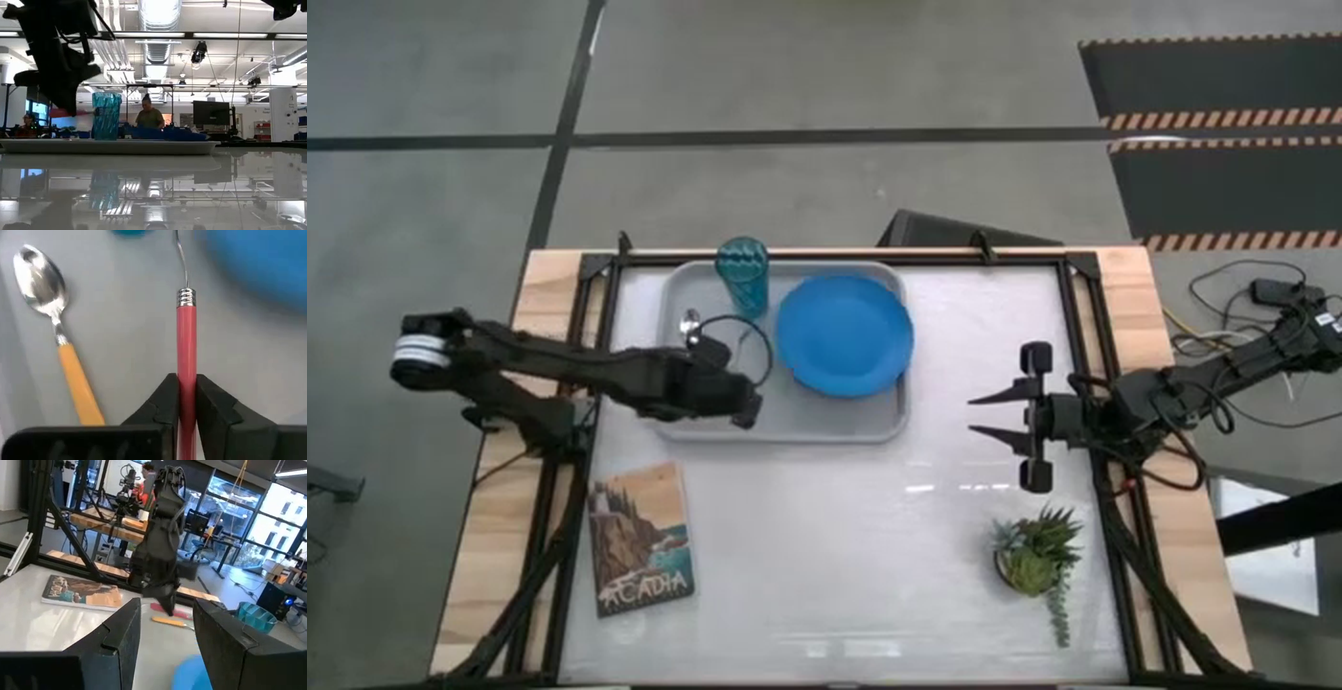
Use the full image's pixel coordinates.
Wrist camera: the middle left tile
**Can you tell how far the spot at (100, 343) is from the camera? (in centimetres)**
19.0 cm

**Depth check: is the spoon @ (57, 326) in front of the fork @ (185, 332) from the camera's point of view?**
no

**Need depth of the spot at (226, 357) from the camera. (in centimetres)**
17.7 cm

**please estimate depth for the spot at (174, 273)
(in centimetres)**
19.5 cm

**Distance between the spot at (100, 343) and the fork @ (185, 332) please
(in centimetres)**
11.5 cm

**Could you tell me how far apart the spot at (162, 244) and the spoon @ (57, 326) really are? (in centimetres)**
12.5 cm

